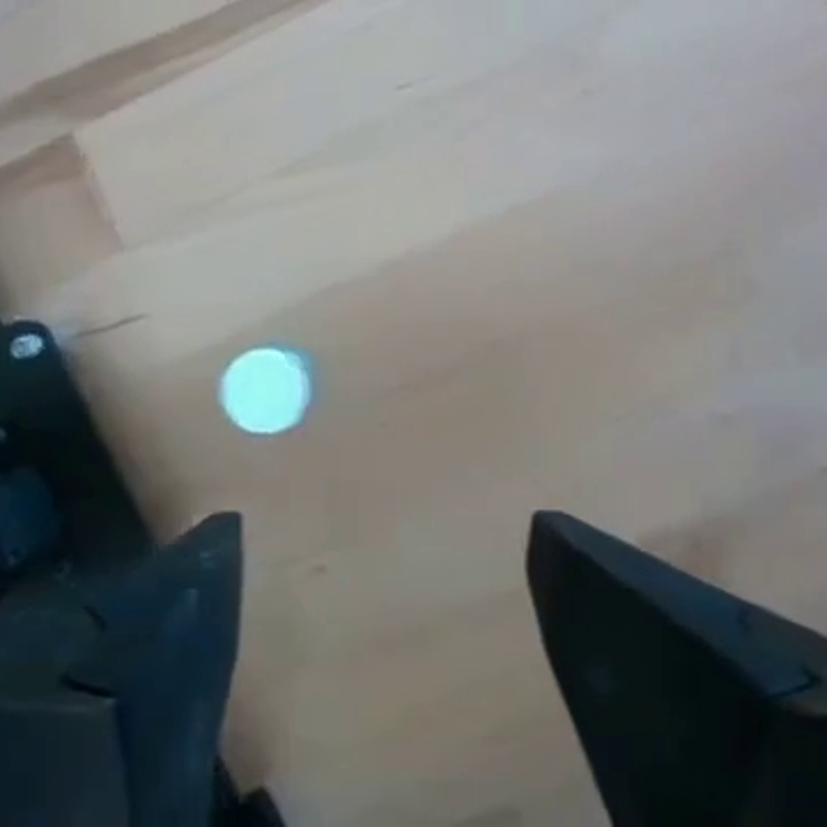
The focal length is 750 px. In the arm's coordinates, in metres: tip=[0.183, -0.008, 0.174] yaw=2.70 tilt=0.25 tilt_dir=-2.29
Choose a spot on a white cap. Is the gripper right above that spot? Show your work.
White cap: at (265, 393)
Going straight down, the gripper lands at: (304, 418)
Error right in the picture ≈ -0.015 m
Error up in the picture ≈ 0.014 m
Picture right, in the arm's axes = (cos(yaw), sin(yaw)) = (cos(2.70), sin(2.70)) = (-0.904, 0.427)
Picture up, in the arm's axes = (-sin(yaw), cos(yaw)) = (-0.427, -0.904)
Move = error right × picture right + error up × picture up = -0.015 × (-0.904, 0.427) + 0.014 × (-0.427, -0.904) = (0.008, -0.019) m
Target = tip + move = (0.183, -0.008) + (0.008, -0.019) = (0.191, -0.027) m
Distance to move = √(0.008² + (-0.019)²) = 0.021 m
Lined up (within 0.02 m)? 0.021 ≥ 0.02, so no
